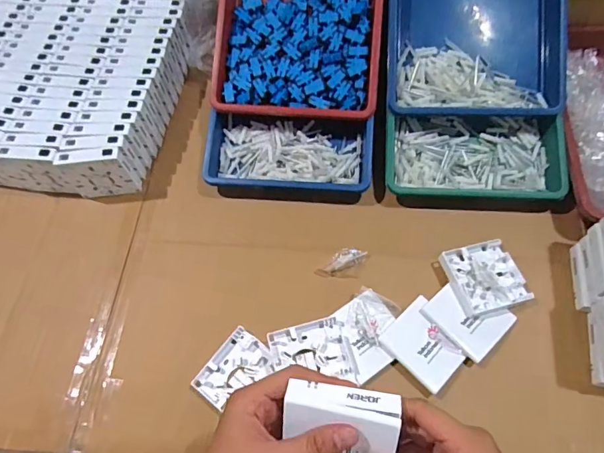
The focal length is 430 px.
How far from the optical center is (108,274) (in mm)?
583

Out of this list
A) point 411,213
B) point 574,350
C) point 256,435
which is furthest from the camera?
point 411,213

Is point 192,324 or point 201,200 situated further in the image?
point 201,200

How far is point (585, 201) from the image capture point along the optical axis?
1.773 ft

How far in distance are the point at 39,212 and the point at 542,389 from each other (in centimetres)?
72.0

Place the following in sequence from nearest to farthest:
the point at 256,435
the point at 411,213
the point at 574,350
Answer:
the point at 256,435 → the point at 574,350 → the point at 411,213

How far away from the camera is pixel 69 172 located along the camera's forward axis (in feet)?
1.934

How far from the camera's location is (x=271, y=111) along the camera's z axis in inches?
24.63

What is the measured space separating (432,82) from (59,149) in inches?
20.70

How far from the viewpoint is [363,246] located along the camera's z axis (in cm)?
60.9

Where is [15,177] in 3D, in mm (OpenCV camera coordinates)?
(-417, -72, 629)

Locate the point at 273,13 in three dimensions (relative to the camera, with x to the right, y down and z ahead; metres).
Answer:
(-0.042, -0.320, 0.644)

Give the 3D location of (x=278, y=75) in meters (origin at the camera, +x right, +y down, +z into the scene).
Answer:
(-0.034, -0.224, 0.635)

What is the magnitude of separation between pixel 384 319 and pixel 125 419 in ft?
1.063

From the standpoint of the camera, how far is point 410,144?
0.619 meters

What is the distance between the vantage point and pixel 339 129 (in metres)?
0.645

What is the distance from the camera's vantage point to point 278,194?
2.046ft

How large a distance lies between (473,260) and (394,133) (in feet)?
0.681

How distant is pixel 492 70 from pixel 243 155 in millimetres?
381

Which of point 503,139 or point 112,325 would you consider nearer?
point 112,325

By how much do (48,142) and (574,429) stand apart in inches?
29.05

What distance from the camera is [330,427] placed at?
1.012 ft

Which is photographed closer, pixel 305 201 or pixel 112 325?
pixel 112 325
